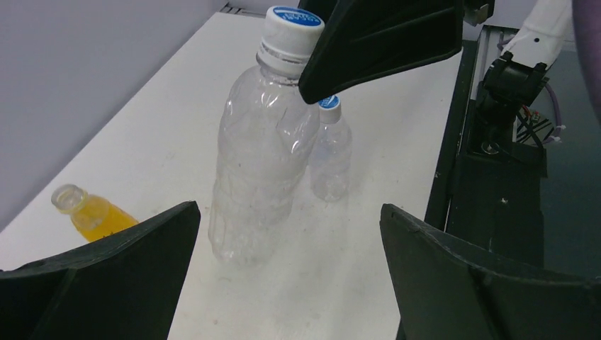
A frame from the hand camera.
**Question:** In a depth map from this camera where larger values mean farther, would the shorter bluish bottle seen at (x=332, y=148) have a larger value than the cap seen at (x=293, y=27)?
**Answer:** Yes.

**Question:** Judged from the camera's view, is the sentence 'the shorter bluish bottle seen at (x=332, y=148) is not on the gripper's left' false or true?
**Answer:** True.

